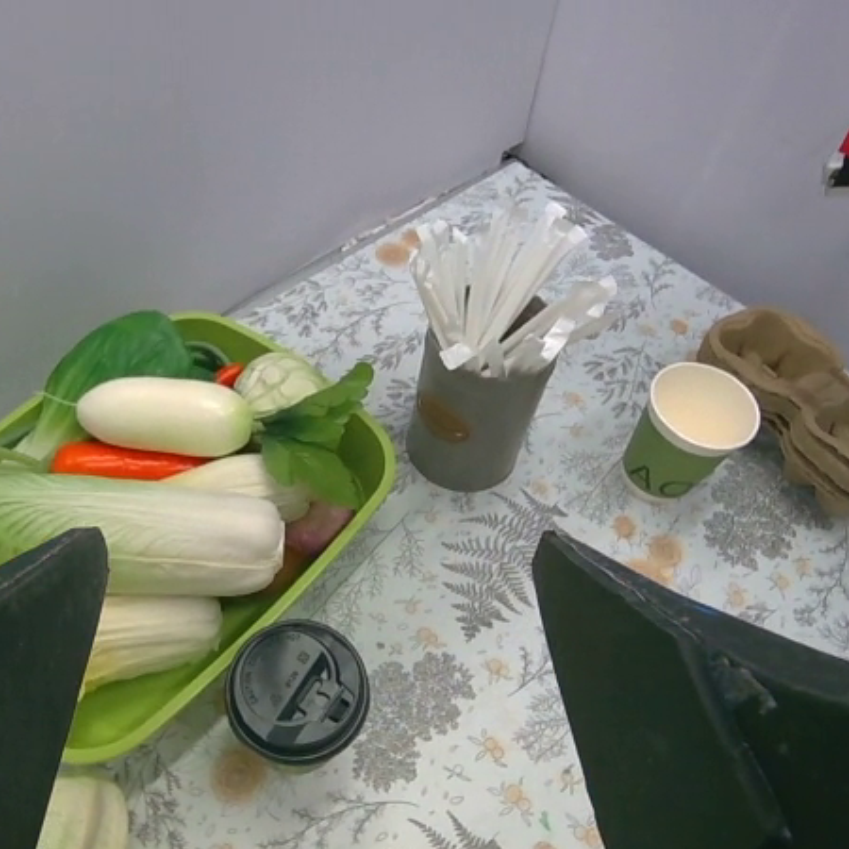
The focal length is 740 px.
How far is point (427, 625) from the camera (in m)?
0.60
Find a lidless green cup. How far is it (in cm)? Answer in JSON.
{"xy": [700, 416], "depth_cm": 59.4}
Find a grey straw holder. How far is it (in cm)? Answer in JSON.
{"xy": [468, 425], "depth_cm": 59.5}
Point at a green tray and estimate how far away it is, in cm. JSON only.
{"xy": [125, 712], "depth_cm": 54.0}
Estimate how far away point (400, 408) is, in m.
0.72
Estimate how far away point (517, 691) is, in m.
0.57
